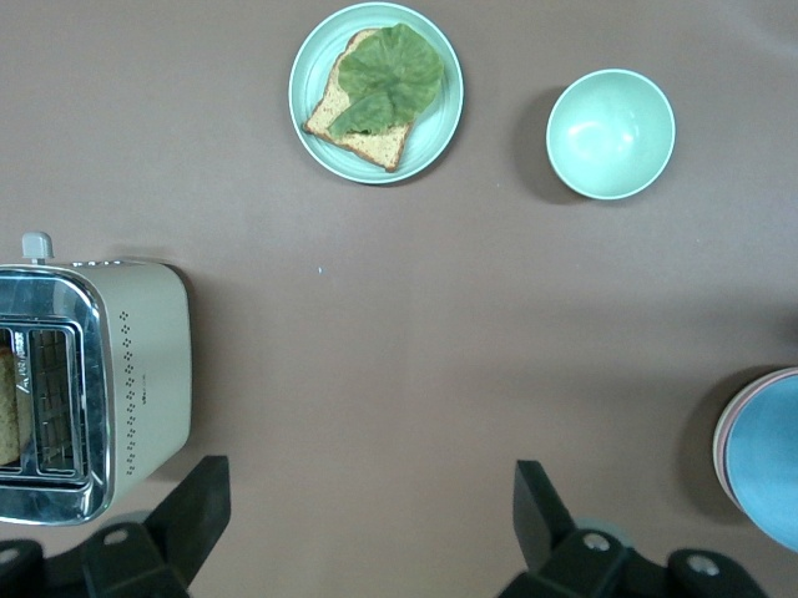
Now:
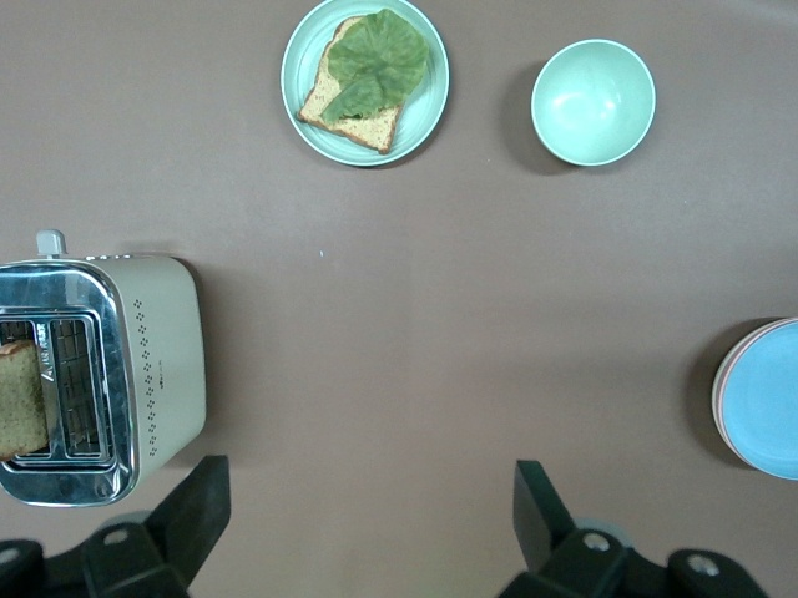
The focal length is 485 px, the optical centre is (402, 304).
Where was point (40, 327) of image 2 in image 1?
[18, 335]
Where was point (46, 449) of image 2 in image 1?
[17, 462]
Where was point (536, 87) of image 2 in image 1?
[553, 114]
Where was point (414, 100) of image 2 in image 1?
[425, 118]
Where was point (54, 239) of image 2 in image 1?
[40, 242]
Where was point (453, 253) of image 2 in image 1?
[455, 278]
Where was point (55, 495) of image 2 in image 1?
[23, 512]
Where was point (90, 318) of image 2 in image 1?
[72, 329]
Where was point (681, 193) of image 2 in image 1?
[694, 232]
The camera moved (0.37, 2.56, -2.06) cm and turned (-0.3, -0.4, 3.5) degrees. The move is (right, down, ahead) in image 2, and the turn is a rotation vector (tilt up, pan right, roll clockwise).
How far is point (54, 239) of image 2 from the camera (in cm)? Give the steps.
Match in image 1: (40, 242)
Lens distortion: small
Without the rotation = (40, 242) rotated by (0.3, 0.4, -3.5) degrees = (42, 262)
Shift in y = 262 - 239 = 23 px
Pixels from centre = 262 - 304 = -42 px
Depth = (focal length · move down - pixels from centre · move ahead) / shift = (485 · 2.56 - (-42) · (-2.06)) / 23 = (1241.6 - 86.52) / 23 = 1155.08 / 23 = 50.2 cm
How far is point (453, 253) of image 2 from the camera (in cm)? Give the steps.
Match in image 1: (455, 278)
Lens distortion: small
Without the rotation = (455, 278) rotated by (0.3, 0.4, -3.5) degrees = (457, 272)
Shift in y = 272 - 253 = 19 px
Pixels from centre = 272 - 304 = -32 px
Depth = (focal length · move down - pixels from centre · move ahead) / shift = (485 · 2.56 - (-32) · (-2.06)) / 19 = (1241.6 - 65.92) / 19 = 1175.68 / 19 = 61.9 cm
